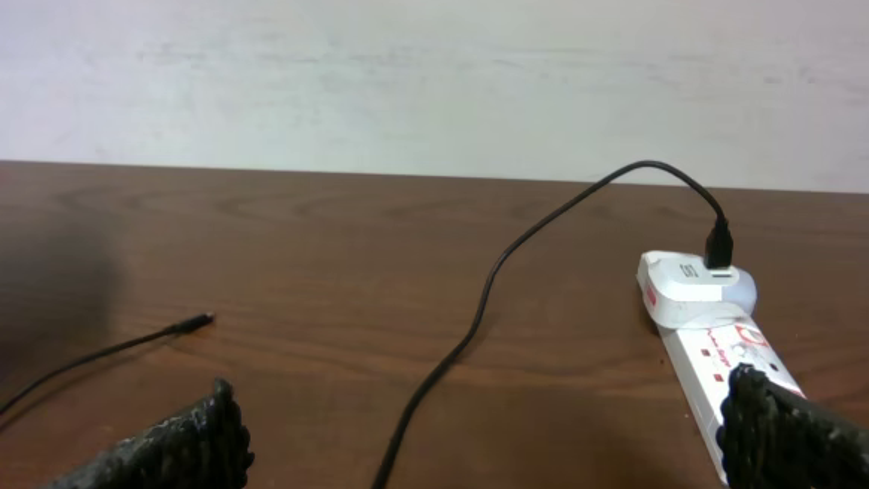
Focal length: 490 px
How far must I translate sideways so my jaws align with the white adapter at (696, 298)? (Unit: mm) -> right: 148 mm
Along the tool's pointing axis, how far past the tip is the white adapter at (696, 298)? (Unit: mm) -> 210 mm
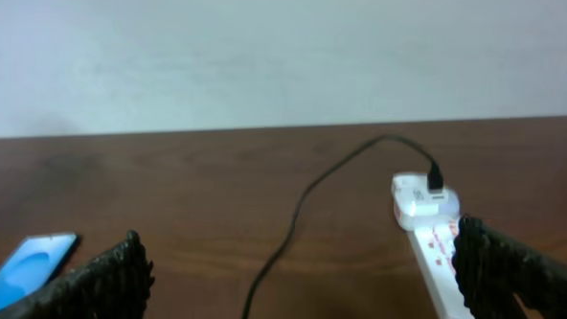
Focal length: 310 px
How far must I translate sideways so my jaws align with the white adapter at (425, 208)? (Unit: mm) -> right: 149 mm
Along the tool's pointing axis, how far past the tip is the phone at (42, 252)? (Unit: mm) -> 227 mm
